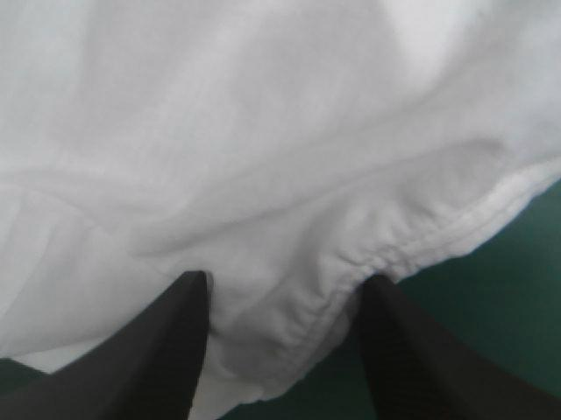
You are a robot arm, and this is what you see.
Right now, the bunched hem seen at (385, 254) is 0.033 metres from the gripper tips.
